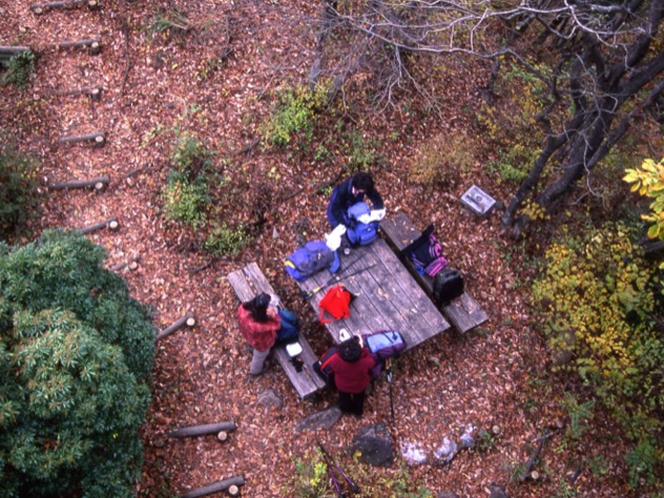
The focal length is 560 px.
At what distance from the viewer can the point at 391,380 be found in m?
7.86

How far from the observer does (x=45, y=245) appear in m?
6.08

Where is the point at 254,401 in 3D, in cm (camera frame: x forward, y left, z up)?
(758, 104, -207)

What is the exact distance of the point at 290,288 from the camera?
27.7ft

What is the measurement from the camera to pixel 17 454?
5.06m

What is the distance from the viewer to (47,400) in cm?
513

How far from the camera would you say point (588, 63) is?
7.83 m

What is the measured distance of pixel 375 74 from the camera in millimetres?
10032

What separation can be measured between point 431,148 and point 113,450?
6681 mm

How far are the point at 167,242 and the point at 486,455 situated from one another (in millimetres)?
5592

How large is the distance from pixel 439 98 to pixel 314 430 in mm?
6405

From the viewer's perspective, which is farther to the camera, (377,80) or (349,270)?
(377,80)

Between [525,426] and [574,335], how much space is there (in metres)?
1.50

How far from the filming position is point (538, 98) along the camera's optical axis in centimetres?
1058

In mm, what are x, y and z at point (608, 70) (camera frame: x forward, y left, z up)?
(7290, -3621, 2329)

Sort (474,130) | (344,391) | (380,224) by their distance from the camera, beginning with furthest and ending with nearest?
(474,130), (380,224), (344,391)

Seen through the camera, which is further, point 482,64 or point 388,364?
point 482,64

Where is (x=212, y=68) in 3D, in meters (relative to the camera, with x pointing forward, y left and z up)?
(9.98, 2.12, 3.20)

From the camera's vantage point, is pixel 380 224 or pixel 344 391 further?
pixel 380 224

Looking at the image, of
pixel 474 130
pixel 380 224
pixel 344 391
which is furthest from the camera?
pixel 474 130

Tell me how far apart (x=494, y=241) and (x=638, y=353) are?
265cm

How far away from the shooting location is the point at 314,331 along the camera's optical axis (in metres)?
8.09

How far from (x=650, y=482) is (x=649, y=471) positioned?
0.48 ft
